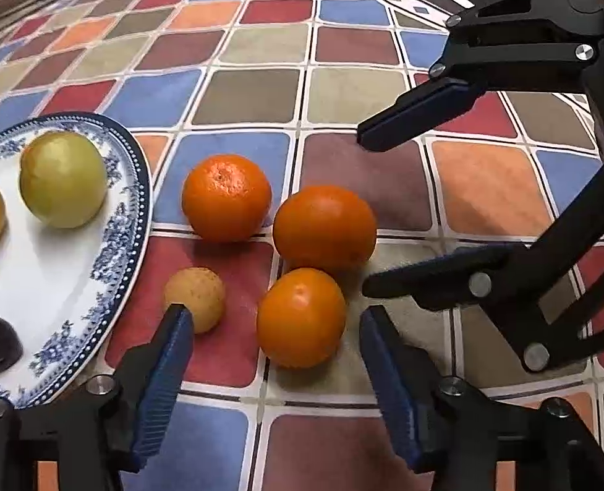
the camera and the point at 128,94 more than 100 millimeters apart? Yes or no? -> yes
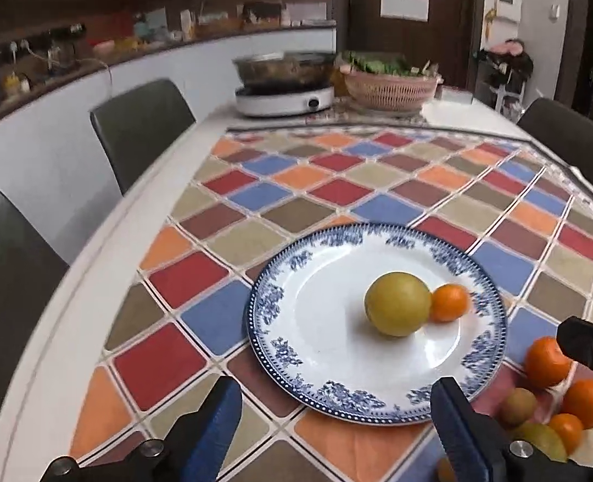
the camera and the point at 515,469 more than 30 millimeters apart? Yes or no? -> yes
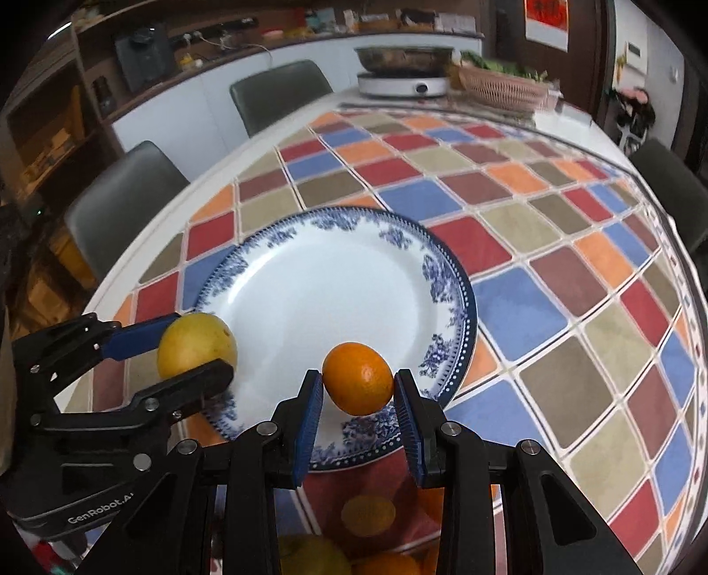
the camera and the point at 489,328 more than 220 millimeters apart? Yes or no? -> no
